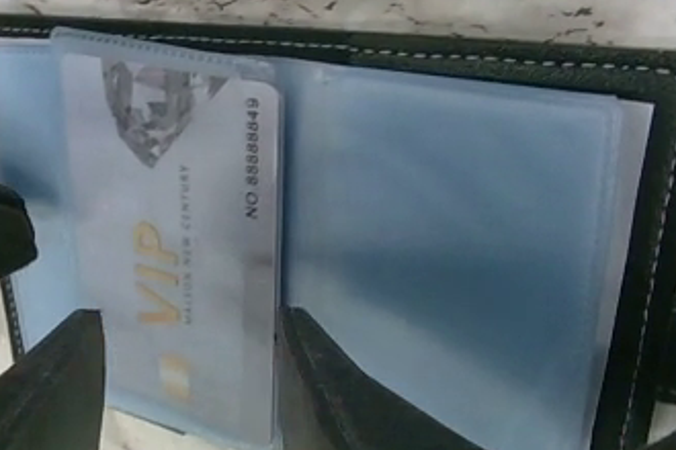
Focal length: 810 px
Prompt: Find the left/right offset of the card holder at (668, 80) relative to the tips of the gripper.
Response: 7.3 cm to the right

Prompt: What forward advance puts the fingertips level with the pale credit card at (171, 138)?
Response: 3.9 cm

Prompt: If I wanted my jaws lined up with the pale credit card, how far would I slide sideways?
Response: 0.4 cm to the left

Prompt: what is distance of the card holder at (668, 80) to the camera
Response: 12.0 cm

